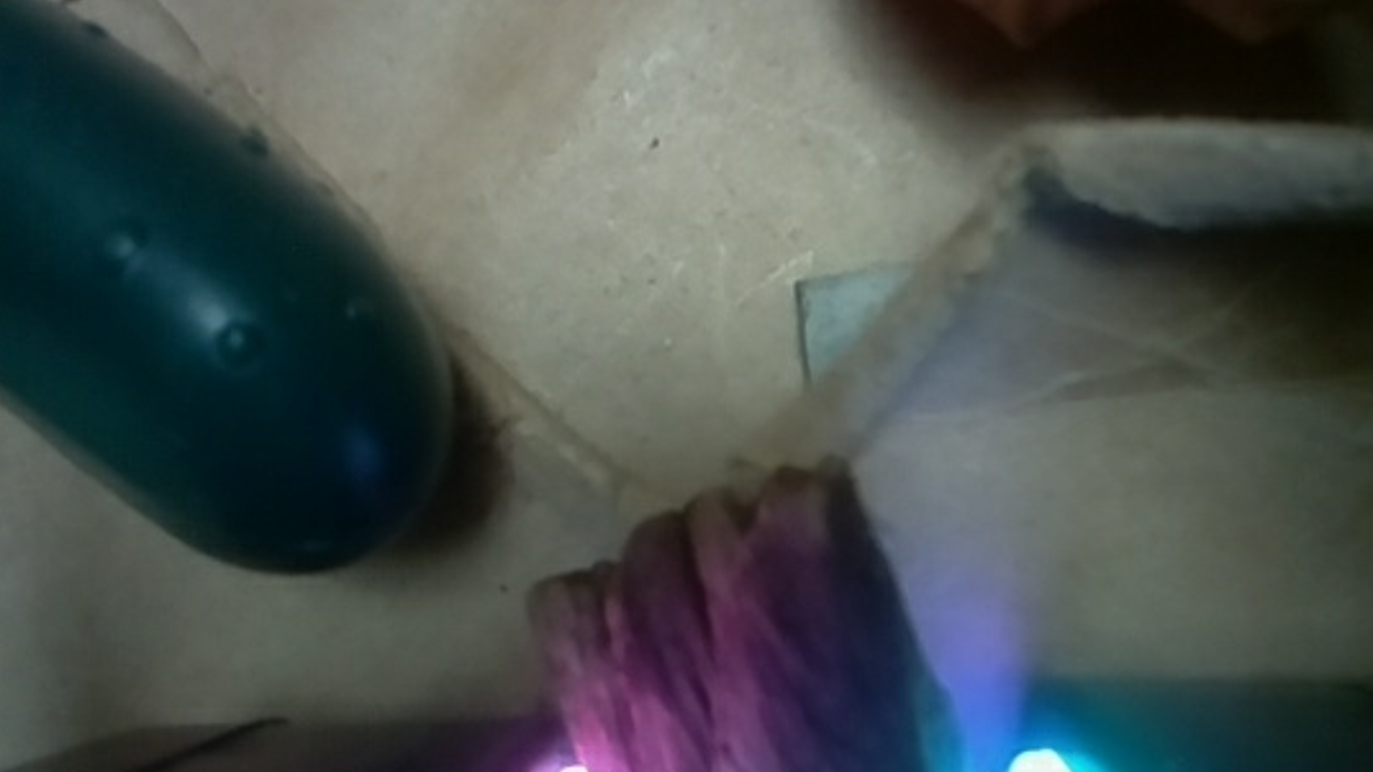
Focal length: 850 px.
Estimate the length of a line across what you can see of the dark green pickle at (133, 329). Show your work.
Real size ≈ 1.9 cm
Endpoints: (50, 438), (269, 156)
Size in the image = √((269 - 50)² + (438 - 156)²) = 357 px
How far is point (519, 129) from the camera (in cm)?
5.8
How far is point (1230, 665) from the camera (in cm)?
5.8
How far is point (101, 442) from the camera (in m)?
0.042
